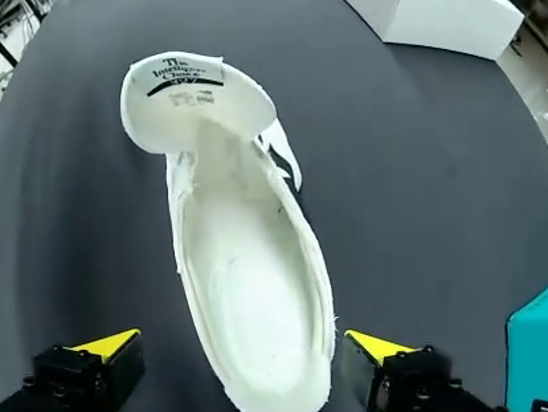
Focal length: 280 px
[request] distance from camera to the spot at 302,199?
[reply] 9.8 inches
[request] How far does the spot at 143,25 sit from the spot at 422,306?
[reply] 21.2 inches
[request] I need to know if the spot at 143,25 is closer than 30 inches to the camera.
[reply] Yes
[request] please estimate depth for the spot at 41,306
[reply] 7.9 inches
